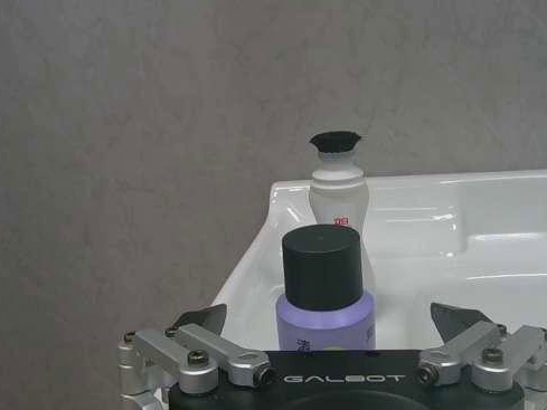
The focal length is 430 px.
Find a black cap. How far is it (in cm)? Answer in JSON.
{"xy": [323, 294], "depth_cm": 16.4}
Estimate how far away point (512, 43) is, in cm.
43.9
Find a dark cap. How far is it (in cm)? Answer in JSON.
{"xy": [336, 142], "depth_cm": 28.7}
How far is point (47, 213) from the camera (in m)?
0.549
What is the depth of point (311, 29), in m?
0.455
